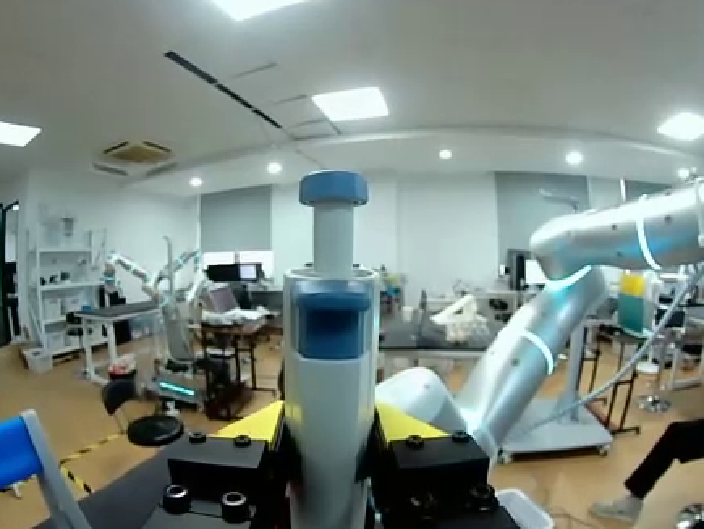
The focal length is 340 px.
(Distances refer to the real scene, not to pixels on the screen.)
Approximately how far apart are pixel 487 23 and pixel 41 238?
5168 mm

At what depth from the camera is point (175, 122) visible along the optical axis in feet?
9.503

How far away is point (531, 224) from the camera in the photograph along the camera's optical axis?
488.9cm

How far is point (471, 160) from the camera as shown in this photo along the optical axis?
4.498 m

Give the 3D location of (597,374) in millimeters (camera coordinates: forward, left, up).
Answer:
(2885, -2692, -1136)

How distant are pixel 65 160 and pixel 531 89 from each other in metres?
5.271

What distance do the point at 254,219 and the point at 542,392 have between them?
16.186 ft

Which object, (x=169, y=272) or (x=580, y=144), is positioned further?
(x=580, y=144)

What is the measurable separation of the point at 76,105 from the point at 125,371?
2.416 metres

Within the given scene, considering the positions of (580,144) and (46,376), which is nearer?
(46,376)

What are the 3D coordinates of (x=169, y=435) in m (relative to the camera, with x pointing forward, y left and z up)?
(1.360, 0.886, -0.840)

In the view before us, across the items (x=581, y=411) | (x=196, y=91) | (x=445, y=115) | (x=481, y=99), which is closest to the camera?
(x=581, y=411)

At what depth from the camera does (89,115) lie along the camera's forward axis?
2.278m

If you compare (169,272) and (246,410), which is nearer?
(246,410)

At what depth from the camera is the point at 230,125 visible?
3222 millimetres

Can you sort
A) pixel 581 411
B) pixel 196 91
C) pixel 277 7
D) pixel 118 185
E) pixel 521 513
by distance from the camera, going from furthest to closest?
pixel 118 185
pixel 196 91
pixel 581 411
pixel 277 7
pixel 521 513

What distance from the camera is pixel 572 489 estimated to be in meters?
1.266

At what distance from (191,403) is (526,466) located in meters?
2.506

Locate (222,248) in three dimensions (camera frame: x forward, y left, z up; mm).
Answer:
(5771, 2273, 299)

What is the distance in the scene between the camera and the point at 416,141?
3.821 meters

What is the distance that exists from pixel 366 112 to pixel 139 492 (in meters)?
3.318

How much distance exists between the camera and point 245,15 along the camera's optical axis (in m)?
1.479

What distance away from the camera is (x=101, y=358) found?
3330mm
